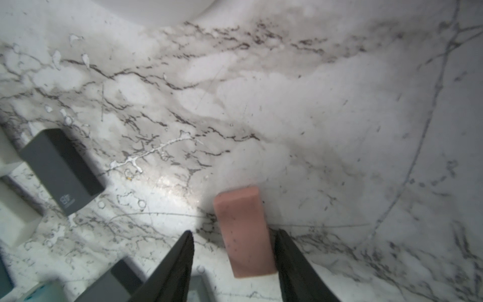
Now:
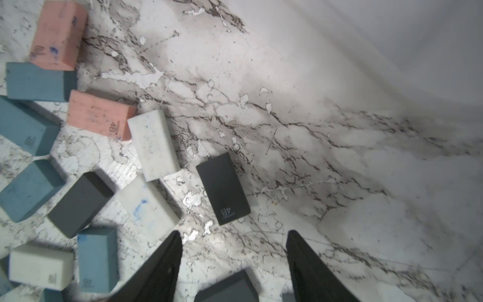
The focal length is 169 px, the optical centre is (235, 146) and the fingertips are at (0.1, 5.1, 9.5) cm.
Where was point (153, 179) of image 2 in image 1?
out of view
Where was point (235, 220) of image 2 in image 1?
[89, 206]
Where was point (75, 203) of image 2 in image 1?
out of view
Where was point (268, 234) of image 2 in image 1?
[134, 216]
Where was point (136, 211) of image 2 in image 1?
out of view
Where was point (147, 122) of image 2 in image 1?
out of view
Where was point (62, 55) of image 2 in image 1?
out of view
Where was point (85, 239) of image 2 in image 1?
out of view
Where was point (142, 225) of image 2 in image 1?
out of view
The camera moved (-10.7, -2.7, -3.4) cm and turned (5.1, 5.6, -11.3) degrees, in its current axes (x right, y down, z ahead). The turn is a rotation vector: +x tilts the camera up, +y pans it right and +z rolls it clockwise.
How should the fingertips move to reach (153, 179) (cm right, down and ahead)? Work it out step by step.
In image 1: out of view, so can't triangulate
Depth by eye ≈ 12.2 cm
Right of the camera ≈ -5.9 cm
Down from the camera ≈ 2.2 cm
Offset = (right, down, depth) − fingertips = (-5.9, 2.2, 12.2) − (0.1, 5.1, 9.5) = (-6.0, -2.9, 2.7) cm
Between the fingers? no
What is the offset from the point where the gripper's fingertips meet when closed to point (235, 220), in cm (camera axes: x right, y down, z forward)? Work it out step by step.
In image 1: (89, 206)
Lens distortion: small
With the camera's turn undone = (89, 206) rotated by (-5.1, -5.6, 11.3) degrees = (40, 195)
Shift in x = 40 − 235 = -195 px
Pixels from centre = 40 − 235 = -195 px
Depth = (focal length × move right − pixels from centre × move ahead) / shift = (169 × (-10.7) − (-195) × (-3.4)) / (-195) = (-1808.3 − 663) / (-195) = -2471.3 / (-195) = 12.7 cm
Right of the camera ≈ 0.0 cm
Down from the camera ≈ 5.2 cm
Offset = (right, down, depth) − fingertips = (0.0, 5.2, 12.7) − (0.1, 5.1, 9.5) = (-0.1, 0.1, 3.2) cm
Between the fingers? no
